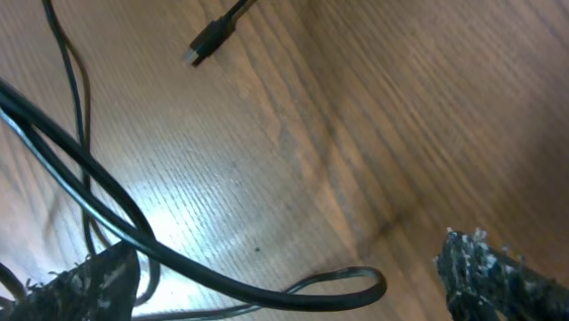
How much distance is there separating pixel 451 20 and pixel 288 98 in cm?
12.8

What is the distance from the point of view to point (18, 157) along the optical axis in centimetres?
25.2

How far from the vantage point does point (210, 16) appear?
9.85 inches

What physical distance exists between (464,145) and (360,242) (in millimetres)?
94

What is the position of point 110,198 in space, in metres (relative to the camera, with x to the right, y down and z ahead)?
(-0.128, 0.028, 0.240)

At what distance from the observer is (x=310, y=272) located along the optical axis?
0.217 meters

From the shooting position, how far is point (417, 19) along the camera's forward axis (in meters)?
0.232

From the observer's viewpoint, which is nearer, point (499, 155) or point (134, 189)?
point (499, 155)

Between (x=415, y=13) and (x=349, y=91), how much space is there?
7.5cm

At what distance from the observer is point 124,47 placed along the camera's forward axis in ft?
0.835

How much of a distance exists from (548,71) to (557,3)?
5.0 centimetres

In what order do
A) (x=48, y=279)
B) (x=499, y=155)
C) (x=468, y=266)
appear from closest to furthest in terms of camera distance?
(x=468, y=266)
(x=499, y=155)
(x=48, y=279)

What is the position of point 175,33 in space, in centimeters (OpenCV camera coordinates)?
(-8.5, -9.9, 25.1)

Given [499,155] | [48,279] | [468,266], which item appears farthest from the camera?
[48,279]

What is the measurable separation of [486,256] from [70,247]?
0.262 m

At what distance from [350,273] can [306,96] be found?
12.3 cm

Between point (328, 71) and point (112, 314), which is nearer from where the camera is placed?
point (112, 314)

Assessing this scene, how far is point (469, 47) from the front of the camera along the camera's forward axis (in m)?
0.226

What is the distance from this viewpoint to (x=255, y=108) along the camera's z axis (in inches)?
9.30

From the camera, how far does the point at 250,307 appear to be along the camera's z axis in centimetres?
21.8

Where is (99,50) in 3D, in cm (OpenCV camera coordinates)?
(-14.8, -8.8, 25.7)

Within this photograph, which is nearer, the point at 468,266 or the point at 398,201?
the point at 468,266

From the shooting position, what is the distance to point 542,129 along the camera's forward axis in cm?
21.4
